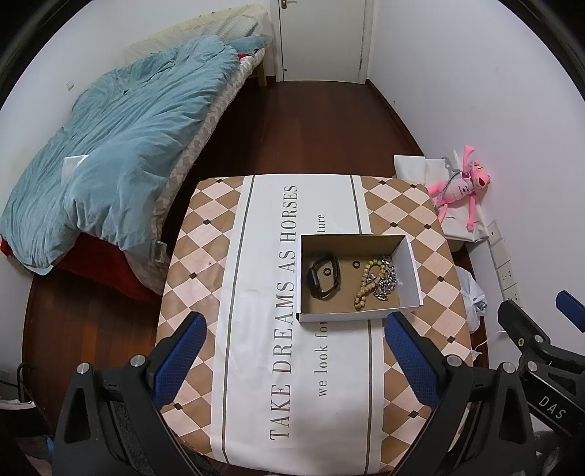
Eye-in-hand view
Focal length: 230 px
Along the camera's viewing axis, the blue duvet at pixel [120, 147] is 36.6 cm out.
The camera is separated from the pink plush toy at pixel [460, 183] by 67.0 cm.
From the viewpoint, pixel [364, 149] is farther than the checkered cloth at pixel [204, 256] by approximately 83.5 cm.
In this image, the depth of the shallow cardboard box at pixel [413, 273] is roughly 30.2 cm.
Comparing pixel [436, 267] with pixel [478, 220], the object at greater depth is pixel [478, 220].
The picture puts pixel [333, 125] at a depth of 136.5 cm.
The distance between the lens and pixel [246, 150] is 124.0 cm.
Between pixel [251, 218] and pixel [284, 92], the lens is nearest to pixel [251, 218].
